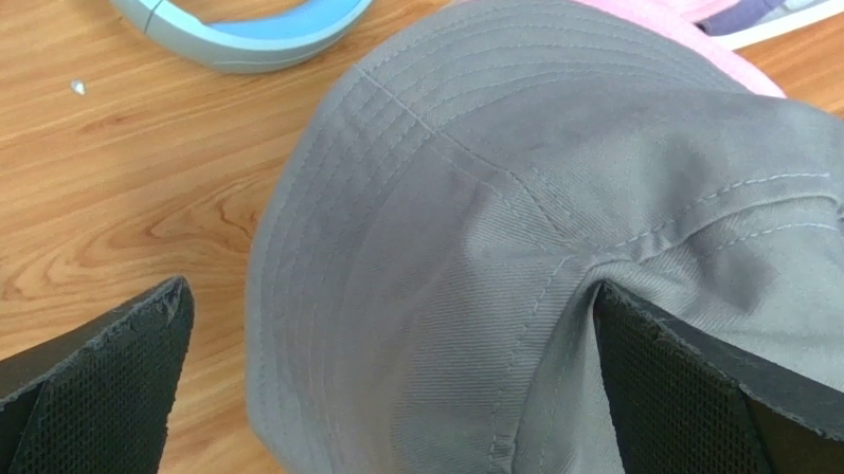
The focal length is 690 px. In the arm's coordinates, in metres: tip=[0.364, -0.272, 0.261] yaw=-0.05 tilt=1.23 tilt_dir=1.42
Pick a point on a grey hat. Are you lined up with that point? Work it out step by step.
Grey hat: at (769, 210)
Going straight down, the gripper lands at: (271, 388)
Offset right in the image: about 0.076 m
Offset up in the image: about 0.018 m
Image right, in the arm's axes = (cos(yaw), sin(yaw)) = (cos(-0.05), sin(-0.05)) = (0.999, -0.050)
Image up, in the arm's axes = (-sin(yaw), cos(yaw)) = (0.050, 0.999)
Move = offset right * image right + offset up * image up = 0.076 * (0.999, -0.050) + 0.018 * (0.050, 0.999) = (0.077, 0.014) m
Goal = tip + move = (0.364, -0.272) + (0.077, 0.014) = (0.441, -0.258) m
Length of the move = sqrt(0.077^2 + 0.014^2) = 0.078 m
Lined up (within 0.02 m)? 0.078 >= 0.02, so no
